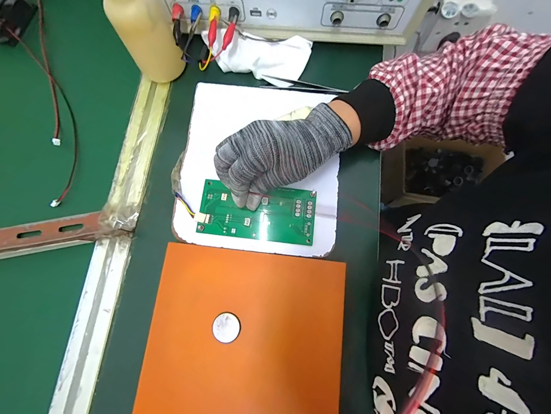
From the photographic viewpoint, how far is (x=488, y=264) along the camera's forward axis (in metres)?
0.172

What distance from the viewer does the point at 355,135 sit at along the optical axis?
0.847ft

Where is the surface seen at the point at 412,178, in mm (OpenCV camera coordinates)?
(525, -108, 926)

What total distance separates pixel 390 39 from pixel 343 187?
0.696 feet

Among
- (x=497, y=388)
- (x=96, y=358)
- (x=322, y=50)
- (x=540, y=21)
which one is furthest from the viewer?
(x=540, y=21)

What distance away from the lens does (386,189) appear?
33.36 inches

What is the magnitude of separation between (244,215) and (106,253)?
0.576 ft

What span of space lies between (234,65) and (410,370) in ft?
1.276

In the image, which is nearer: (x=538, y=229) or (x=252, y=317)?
(x=538, y=229)

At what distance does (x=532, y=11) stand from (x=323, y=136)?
21.69 inches

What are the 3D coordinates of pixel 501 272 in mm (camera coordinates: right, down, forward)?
(155, 44, 165)

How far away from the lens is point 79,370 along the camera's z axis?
0.876 ft

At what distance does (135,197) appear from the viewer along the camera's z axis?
30.7 centimetres

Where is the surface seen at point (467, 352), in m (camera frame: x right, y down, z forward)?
(0.136, 0.103, 0.171)

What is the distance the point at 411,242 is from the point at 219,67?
0.326 metres

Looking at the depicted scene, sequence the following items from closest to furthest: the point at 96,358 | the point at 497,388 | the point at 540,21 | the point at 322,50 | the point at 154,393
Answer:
the point at 497,388, the point at 154,393, the point at 96,358, the point at 322,50, the point at 540,21

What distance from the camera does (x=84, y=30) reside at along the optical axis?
43.0 cm

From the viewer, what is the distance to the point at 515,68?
0.706 feet

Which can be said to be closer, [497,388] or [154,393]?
[497,388]

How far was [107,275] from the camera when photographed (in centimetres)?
28.9

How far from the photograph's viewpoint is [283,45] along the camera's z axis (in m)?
0.337

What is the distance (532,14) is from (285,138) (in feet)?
1.951

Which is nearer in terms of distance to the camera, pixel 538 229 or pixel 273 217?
pixel 538 229
